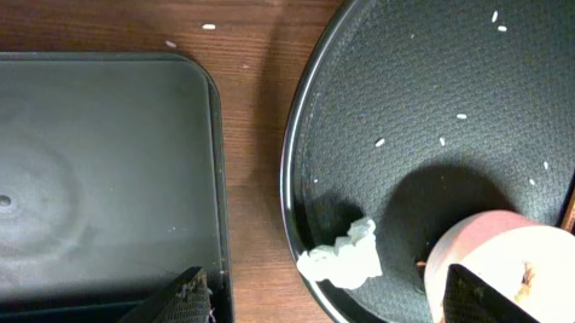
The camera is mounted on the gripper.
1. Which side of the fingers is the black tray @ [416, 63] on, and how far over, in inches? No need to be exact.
Right 2 inches
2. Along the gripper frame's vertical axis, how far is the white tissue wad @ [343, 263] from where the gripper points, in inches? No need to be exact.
Down 4 inches
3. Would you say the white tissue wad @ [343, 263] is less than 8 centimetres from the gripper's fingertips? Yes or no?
No
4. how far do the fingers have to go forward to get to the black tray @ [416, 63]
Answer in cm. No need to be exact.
About 18 centimetres
